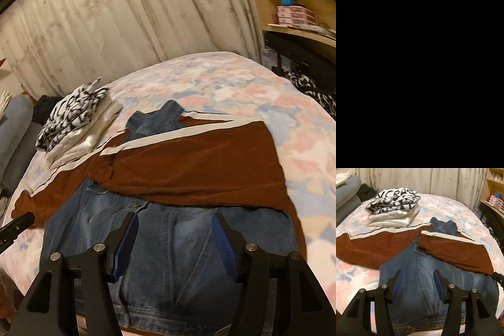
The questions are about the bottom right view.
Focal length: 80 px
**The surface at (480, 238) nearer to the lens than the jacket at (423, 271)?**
No.

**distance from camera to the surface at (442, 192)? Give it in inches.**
48.4in or so.

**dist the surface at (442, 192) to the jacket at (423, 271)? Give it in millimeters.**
Just about 1630mm.

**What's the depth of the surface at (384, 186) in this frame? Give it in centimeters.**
About 107.2cm.

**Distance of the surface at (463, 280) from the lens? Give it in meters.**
The surface at (463, 280) sits about 0.245m away.

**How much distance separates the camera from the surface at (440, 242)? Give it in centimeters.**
Roughly 40.2cm from the viewpoint.

